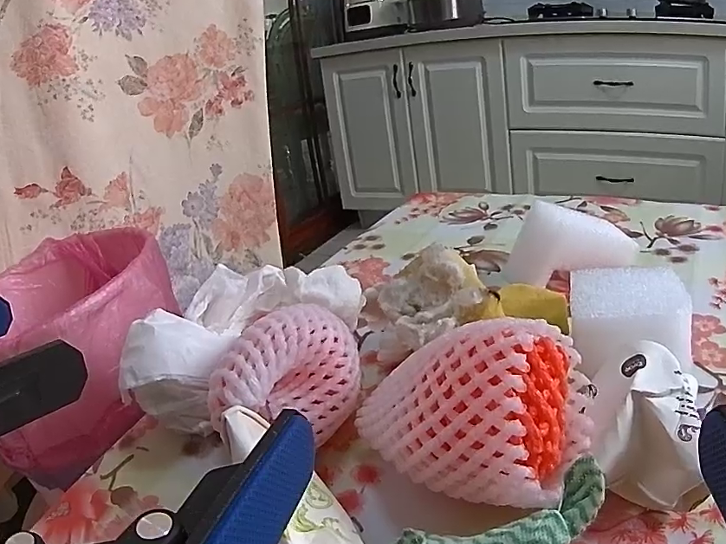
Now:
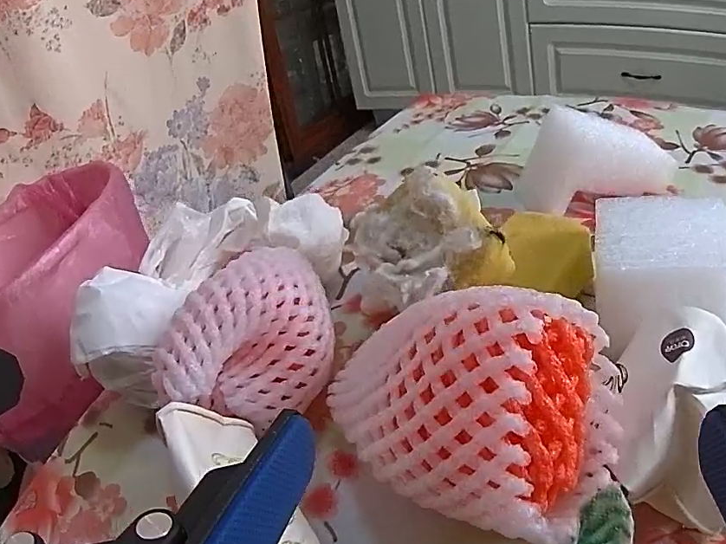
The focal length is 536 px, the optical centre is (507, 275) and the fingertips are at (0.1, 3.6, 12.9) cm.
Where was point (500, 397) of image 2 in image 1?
[503, 387]
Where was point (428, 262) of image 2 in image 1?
[440, 314]
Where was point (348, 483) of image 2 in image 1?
[372, 488]
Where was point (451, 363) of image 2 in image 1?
[467, 368]
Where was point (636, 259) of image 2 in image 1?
[602, 310]
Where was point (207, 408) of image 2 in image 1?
[260, 415]
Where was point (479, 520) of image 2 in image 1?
[486, 489]
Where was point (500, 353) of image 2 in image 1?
[503, 358]
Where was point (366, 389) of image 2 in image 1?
[393, 402]
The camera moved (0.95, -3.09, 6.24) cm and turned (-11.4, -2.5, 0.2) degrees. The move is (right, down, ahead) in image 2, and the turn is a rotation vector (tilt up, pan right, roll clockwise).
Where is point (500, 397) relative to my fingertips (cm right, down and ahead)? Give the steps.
In image 1: (503, 387)
Lens distortion: small
With the camera's turn undone = (503, 387) rotated by (11.4, 2.5, -0.2) degrees = (527, 279)
Shift in y = 279 - 397 = -118 px
Pixels from centre = 279 - 275 = 4 px
Depth = (focal length * move down - pixels from centre * move ahead) / shift = (536 * (-3.09) - 4 * 6.24) / (-118) = (-1656.24 - 24.96) / (-118) = -1681.2 / (-118) = 14.2 cm
Right of the camera = (x - centre x) * depth / focal length = (500 - 507) * 14.2 / 536 = -0.2 cm
Down from the camera = (y - centre y) * depth / focal length = (397 - 275) * 14.2 / 536 = 3.2 cm
Offset = (right, down, depth) - fingertips = (-0.2, 3.2, 14.2) - (0.1, 3.6, 12.9) = (-0.3, -0.4, 1.3) cm
Would the fingertips close on that exact spot? maybe
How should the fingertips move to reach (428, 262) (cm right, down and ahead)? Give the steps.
In image 1: (440, 314)
Lens distortion: small
With the camera's turn undone = (440, 314) rotated by (11.4, 2.5, -0.2) degrees = (463, 207)
Shift in y = 207 - 262 = -55 px
Pixels from centre = 207 - 275 = -68 px
Depth = (focal length * move down - pixels from centre * move ahead) / shift = (536 * (-3.09) - (-68) * 6.24) / (-55) = (-1656.24 - (-424.32)) / (-55) = -1231.92 / (-55) = 22.4 cm
Right of the camera = (x - centre x) * depth / focal length = (428 - 507) * 22.4 / 536 = -3.3 cm
Down from the camera = (y - centre y) * depth / focal length = (262 - 275) * 22.4 / 536 = -0.5 cm
Offset = (right, down, depth) - fingertips = (-3.3, -0.5, 22.4) - (0.1, 3.6, 12.9) = (-3.4, -4.1, 9.5) cm
Would the fingertips close on that exact spot? no
